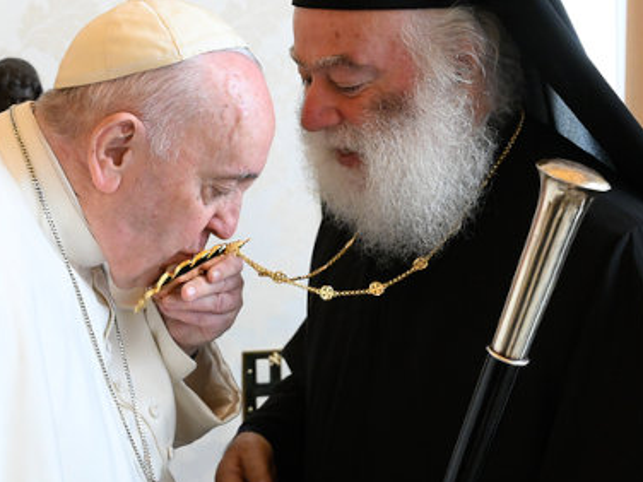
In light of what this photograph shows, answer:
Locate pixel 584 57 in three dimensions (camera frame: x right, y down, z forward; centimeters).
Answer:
(36, -25, 174)

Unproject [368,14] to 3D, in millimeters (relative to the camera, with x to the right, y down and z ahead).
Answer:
(71, -349, 1912)

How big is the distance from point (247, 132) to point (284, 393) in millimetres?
727

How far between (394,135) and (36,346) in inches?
26.1

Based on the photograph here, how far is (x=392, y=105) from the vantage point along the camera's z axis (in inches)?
75.4

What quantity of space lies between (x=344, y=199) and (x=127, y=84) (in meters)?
0.42

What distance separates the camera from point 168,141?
5.69ft

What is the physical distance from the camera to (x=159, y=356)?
81.0 inches

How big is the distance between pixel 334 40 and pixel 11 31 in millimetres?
1293

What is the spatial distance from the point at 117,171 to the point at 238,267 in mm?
338

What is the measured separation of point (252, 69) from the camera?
1839 mm

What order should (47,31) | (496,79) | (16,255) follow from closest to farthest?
(16,255) → (496,79) → (47,31)

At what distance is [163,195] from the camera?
69.6 inches

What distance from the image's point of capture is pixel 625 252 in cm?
167

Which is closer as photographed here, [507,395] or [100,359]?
[507,395]

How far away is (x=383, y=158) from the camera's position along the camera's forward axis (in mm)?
1914

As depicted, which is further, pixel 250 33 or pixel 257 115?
pixel 250 33

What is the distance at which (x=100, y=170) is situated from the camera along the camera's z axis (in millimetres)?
1740

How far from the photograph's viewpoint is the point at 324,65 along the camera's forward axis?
1.94m

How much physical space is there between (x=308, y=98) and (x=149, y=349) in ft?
1.61

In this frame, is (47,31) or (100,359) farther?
(47,31)

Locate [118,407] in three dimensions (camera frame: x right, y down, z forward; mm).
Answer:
(-313, 258, 1881)

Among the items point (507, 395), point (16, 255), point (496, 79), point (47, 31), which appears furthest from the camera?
point (47, 31)
